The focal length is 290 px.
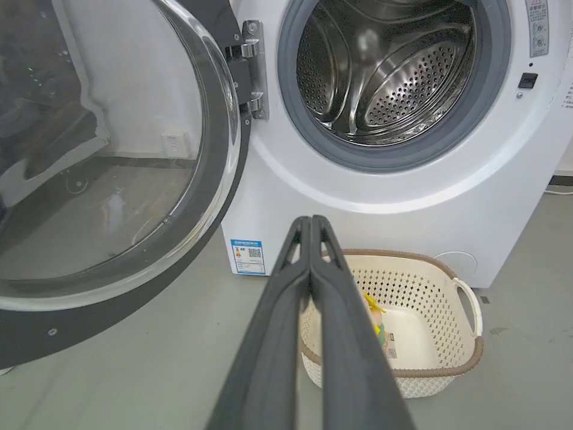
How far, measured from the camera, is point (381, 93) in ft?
2.535

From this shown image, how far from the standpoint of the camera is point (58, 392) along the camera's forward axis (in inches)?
22.56

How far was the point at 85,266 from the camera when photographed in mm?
304

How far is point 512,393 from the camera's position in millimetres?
487

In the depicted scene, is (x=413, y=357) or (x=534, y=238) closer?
(x=413, y=357)

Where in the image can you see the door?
(76, 180)

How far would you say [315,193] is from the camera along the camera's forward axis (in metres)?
0.556

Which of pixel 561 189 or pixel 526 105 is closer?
pixel 526 105

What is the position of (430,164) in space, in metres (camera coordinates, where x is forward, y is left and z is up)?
(0.490, -0.255, 0.089)

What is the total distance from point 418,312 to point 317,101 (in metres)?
0.600

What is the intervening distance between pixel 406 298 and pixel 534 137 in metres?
0.392

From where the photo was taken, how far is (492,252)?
1.843 ft

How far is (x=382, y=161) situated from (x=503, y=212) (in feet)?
0.825

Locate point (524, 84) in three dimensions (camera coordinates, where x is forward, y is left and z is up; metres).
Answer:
(0.386, -0.356, 0.196)

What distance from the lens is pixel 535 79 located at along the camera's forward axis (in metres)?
0.379

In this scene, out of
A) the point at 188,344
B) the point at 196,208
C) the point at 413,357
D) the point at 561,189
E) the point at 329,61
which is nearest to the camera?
the point at 196,208

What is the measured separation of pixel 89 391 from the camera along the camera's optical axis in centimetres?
57.0

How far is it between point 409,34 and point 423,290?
0.606 meters
